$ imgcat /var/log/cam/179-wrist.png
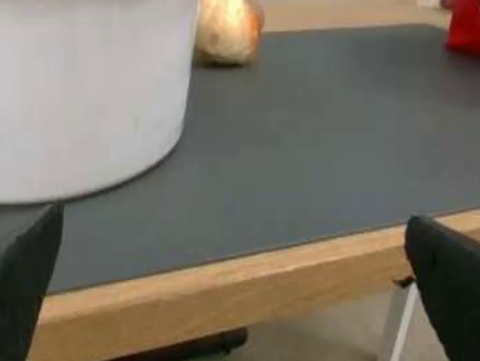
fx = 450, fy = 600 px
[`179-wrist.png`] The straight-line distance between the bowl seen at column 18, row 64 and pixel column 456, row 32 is fifty-three centimetres.
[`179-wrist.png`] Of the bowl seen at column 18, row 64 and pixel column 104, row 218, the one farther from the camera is pixel column 104, row 218.
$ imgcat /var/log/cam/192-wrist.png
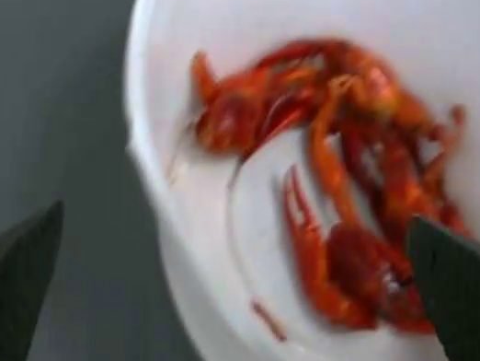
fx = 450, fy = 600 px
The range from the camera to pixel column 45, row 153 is twenty-seven centimetres.
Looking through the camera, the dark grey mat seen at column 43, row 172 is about twenty-six centimetres away.
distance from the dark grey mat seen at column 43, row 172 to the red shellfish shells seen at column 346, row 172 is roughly nineteen centimetres
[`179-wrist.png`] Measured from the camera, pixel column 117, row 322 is twenty-one centimetres away.
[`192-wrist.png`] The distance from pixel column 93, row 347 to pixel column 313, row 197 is fourteen centimetres.
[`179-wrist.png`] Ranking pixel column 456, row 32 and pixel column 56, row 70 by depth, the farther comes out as pixel column 456, row 32.
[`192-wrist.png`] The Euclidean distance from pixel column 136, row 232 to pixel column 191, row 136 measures five centimetres.
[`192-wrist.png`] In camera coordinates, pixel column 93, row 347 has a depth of twenty-three centimetres.
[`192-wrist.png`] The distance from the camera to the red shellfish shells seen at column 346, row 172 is twenty-nine centimetres.
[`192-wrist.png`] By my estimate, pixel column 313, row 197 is twenty-eight centimetres from the camera.
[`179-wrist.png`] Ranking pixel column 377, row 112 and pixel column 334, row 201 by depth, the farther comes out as pixel column 377, row 112.
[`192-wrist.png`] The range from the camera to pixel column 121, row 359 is twenty-three centimetres.
